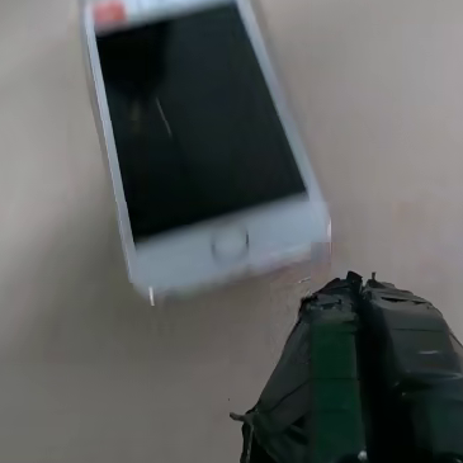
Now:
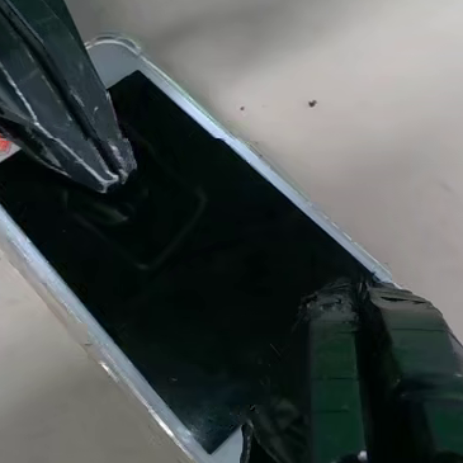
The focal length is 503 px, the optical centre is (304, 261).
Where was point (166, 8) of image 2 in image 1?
out of view
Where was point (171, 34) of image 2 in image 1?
out of view
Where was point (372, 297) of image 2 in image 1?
on the gripper
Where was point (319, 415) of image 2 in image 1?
on the gripper
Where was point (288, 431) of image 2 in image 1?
on the gripper
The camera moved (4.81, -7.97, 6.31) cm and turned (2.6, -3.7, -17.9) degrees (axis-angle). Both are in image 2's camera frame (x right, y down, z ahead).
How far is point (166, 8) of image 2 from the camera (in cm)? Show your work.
In image 1: out of view, so can't triangulate
Depth ≈ 14.6 cm
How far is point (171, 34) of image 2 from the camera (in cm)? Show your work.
In image 1: out of view, so can't triangulate
Depth ≈ 14.2 cm
